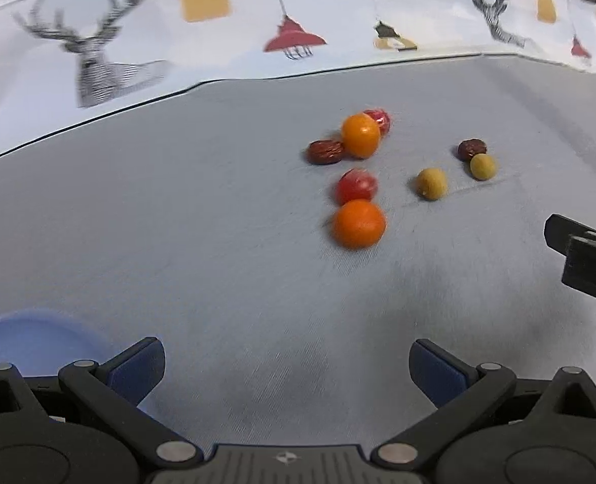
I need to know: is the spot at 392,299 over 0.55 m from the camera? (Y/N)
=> N
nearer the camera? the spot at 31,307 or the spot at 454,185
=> the spot at 31,307
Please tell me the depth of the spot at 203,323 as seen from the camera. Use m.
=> about 0.242 m
